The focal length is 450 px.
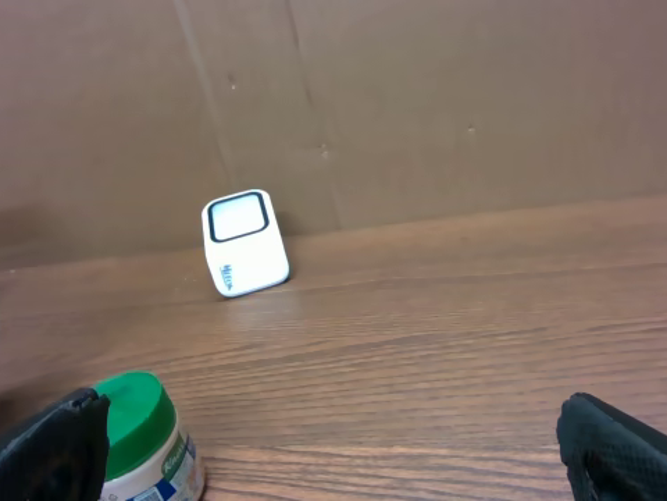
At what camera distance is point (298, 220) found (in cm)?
66.8

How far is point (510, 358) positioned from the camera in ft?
1.147

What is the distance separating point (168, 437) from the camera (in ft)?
0.866

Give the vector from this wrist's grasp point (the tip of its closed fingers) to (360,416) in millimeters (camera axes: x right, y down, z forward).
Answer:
(18, 88, 237)

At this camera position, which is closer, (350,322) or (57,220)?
(350,322)

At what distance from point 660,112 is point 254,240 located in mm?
486

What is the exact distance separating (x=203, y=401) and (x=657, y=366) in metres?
0.351

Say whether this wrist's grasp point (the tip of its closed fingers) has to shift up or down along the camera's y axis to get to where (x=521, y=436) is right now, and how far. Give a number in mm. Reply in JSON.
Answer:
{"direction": "down", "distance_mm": 85}

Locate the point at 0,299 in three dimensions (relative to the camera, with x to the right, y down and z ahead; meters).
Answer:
(-0.510, 0.076, 0.698)

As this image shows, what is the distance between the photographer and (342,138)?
595 mm

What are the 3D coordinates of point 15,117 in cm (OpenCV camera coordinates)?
(-48.7, -20.4, 69.7)

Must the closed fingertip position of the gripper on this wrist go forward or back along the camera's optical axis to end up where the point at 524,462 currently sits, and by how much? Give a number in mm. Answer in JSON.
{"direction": "forward", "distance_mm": 175}

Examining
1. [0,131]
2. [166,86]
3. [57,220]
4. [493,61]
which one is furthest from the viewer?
[57,220]

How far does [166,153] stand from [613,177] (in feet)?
1.985

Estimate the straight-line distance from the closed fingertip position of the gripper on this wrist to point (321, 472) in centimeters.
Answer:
23.1

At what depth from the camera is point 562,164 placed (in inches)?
21.57

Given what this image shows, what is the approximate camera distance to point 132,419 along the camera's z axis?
0.259 m

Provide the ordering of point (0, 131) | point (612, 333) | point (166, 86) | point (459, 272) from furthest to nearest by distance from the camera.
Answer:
1. point (0, 131)
2. point (166, 86)
3. point (459, 272)
4. point (612, 333)

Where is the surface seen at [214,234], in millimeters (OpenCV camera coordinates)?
(-142, -19, 543)

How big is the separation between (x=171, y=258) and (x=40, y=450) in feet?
2.163

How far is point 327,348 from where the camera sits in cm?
41.4

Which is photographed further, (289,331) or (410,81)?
(410,81)

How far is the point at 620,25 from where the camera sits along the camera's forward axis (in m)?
0.469

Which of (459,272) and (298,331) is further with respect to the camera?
(459,272)

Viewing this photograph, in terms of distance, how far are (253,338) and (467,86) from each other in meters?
0.379

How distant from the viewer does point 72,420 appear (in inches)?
3.33

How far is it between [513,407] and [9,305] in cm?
70.7
